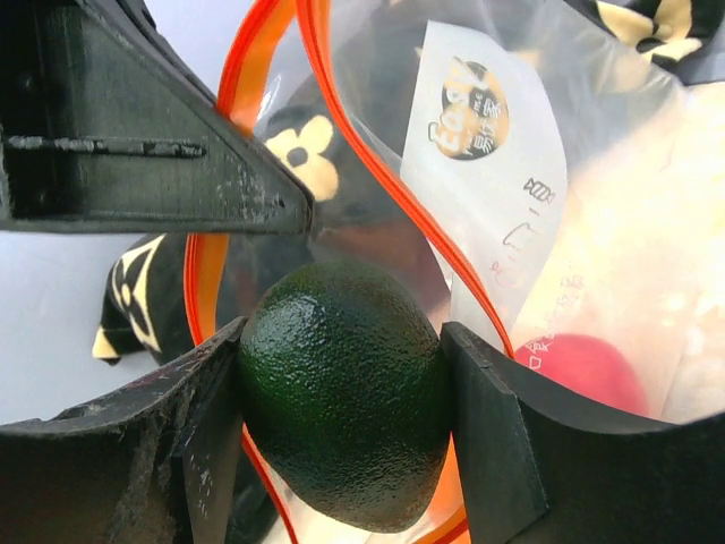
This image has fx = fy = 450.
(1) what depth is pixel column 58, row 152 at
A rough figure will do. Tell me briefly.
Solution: Somewhere near 125 mm.
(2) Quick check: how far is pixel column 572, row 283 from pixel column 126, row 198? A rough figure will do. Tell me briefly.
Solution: That's roughly 356 mm.
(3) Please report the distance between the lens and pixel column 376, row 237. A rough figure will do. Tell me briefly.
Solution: Approximately 431 mm.
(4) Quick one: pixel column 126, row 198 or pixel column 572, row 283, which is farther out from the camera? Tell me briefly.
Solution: Pixel column 572, row 283.
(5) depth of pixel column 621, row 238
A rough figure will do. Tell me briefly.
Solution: 382 mm, roughly.
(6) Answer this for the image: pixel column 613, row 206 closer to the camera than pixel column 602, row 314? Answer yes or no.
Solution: no
